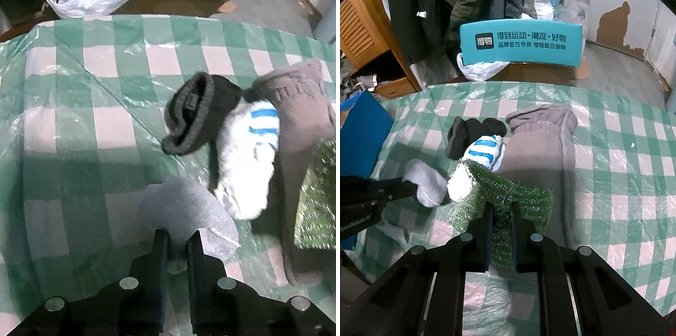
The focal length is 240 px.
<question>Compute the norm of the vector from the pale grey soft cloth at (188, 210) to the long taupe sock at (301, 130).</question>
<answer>12.4 cm.</answer>
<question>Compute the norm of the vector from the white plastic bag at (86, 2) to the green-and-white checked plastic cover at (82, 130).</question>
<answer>28.9 cm.</answer>
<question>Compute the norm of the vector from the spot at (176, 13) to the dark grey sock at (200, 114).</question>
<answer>39.0 cm.</answer>
